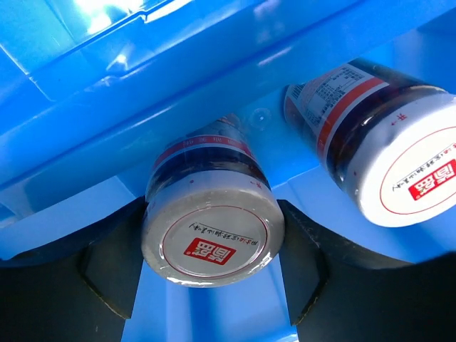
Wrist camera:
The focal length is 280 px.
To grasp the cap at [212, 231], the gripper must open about 5.7 cm.
